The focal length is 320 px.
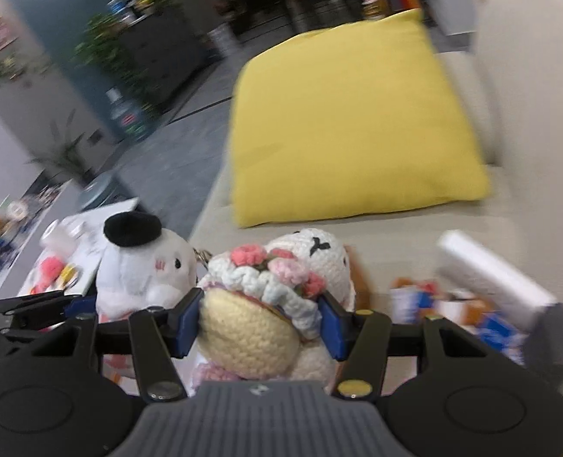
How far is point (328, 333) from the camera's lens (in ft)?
0.36

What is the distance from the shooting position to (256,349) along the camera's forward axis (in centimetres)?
11.4

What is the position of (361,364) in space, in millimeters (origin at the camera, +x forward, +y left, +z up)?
(70, -19, -32)

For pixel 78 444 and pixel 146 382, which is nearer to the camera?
pixel 78 444

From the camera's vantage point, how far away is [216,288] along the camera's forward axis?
0.13 metres

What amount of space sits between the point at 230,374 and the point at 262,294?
3.6 cm

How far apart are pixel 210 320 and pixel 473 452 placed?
10.1 cm

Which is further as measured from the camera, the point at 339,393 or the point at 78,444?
the point at 339,393

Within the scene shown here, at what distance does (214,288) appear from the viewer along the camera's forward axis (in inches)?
5.07

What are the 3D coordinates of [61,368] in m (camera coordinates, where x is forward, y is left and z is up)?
(0.055, 0.049, -0.032)

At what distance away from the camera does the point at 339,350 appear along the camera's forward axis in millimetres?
98

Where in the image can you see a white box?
(490,269)

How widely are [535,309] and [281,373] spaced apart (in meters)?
0.27

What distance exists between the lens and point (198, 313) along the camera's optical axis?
12.1 centimetres

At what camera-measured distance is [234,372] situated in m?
0.12

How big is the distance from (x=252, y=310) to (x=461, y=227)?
0.38 meters

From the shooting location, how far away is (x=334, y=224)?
49.0 cm
